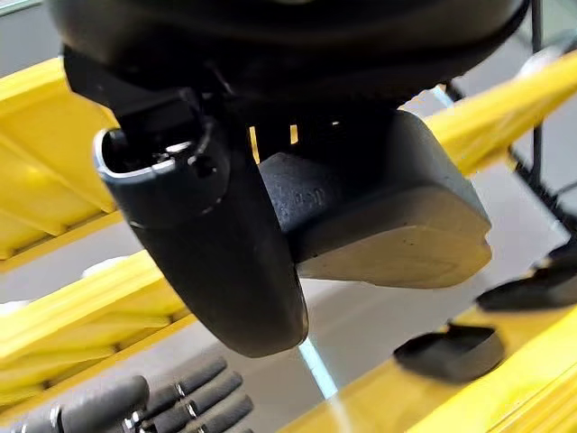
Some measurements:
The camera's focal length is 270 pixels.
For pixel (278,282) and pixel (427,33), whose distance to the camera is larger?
pixel (278,282)

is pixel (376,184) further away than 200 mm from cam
no

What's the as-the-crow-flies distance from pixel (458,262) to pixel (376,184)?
approximately 69 mm

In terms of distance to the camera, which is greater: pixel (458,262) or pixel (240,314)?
pixel (458,262)

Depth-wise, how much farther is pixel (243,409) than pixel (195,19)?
approximately 188 mm

